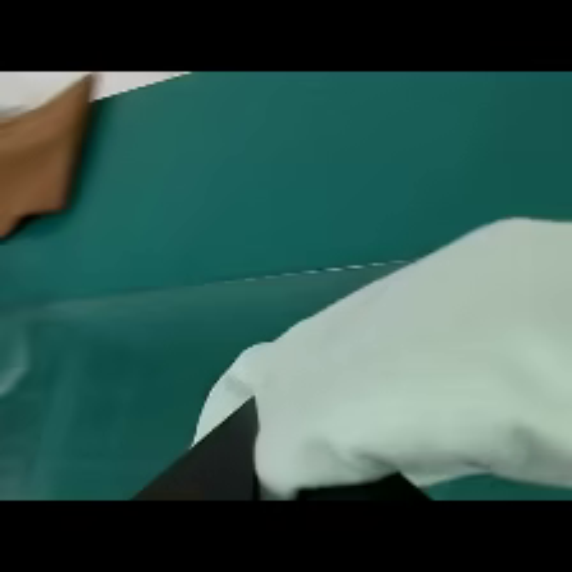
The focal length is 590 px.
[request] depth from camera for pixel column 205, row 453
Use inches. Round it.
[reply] 5
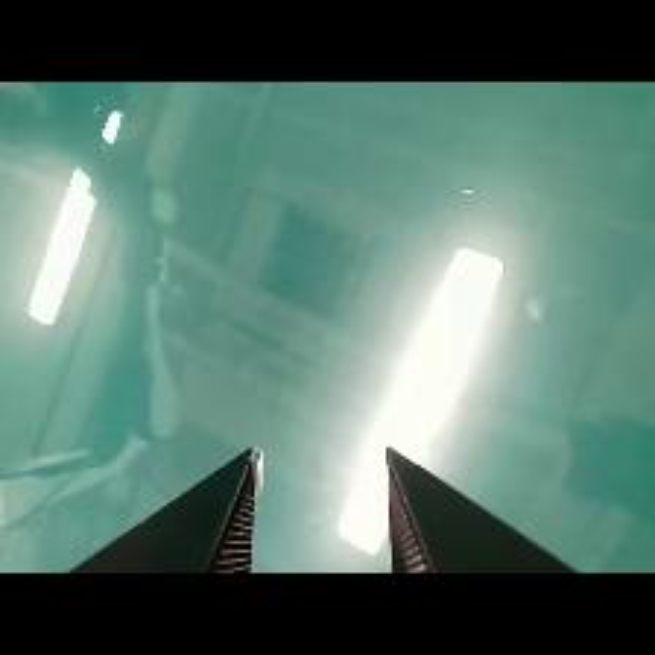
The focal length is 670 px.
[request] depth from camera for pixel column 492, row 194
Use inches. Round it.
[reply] 13
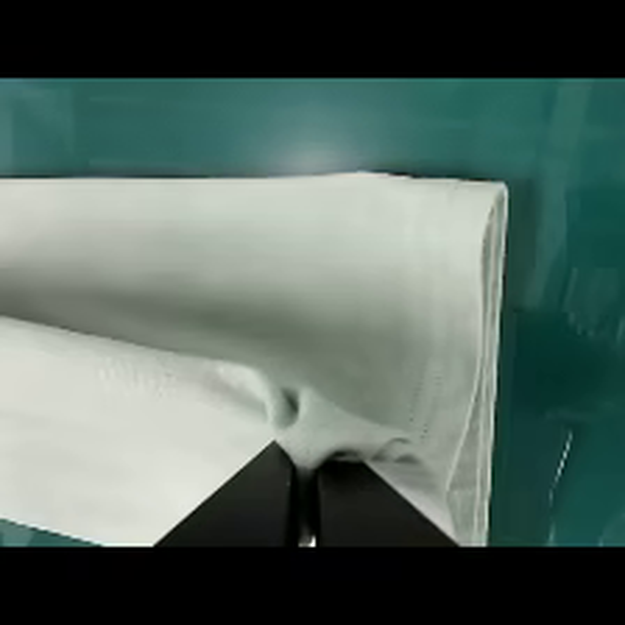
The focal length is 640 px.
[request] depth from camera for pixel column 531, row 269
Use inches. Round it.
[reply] 8
